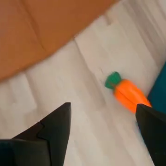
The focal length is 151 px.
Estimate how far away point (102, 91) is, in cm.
28.6
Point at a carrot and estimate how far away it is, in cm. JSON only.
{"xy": [126, 93], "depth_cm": 23.6}
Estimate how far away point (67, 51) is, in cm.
31.5
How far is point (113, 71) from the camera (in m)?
0.28
